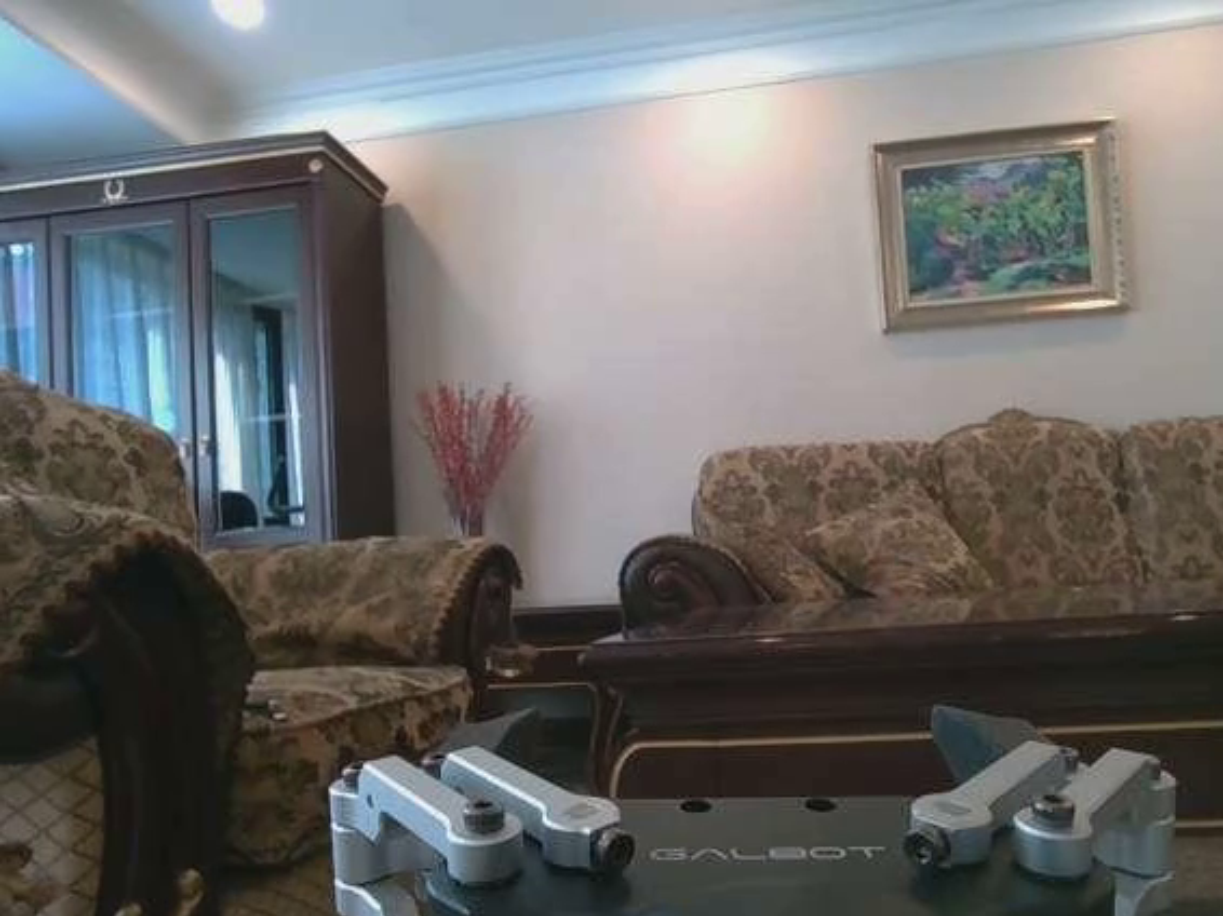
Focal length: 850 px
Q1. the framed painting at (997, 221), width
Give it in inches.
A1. The estimated width of the framed painting at (997, 221) is 31.0 in.

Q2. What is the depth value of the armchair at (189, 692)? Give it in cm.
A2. Along the camera's viewing axis, the armchair at (189, 692) is 82.6 cm out.

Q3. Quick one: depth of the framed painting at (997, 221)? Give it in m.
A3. Seen from the camera, the framed painting at (997, 221) lies at a depth of 2.850 m.

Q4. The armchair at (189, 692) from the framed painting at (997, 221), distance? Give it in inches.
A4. The distance from the armchair at (189, 692) to the framed painting at (997, 221) is 110.1 in.

